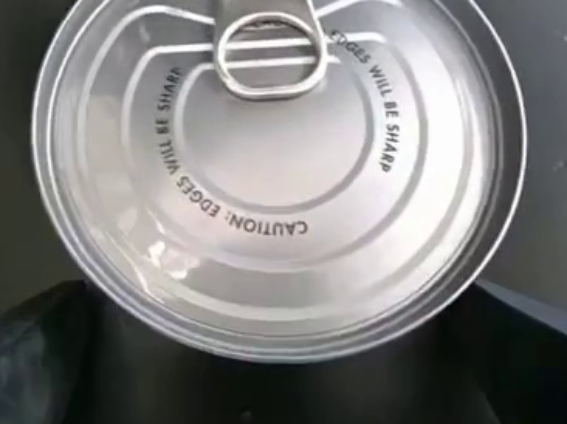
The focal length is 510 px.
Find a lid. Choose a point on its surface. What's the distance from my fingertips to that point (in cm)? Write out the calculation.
Where the fingertips would meet: pixel (285, 307), depth ~ 10.9 cm
Lid: pixel (278, 126), depth ~ 9.0 cm
Ahead = object depth - fingertip depth = 9.0 - 10.9 = -1.9 cm
Right of the fingertips ~ -0.3 cm
Down from the fingertips ~ -3.6 cm
Distance = sqrt(ahead**2 + right**2 + down**2) = sqrt((-1.9)**2 + (-0.3)**2 + (-3.6)**2) = 4.1 cm
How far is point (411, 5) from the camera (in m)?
0.094
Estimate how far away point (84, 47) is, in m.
0.092
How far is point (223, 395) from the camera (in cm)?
10.7
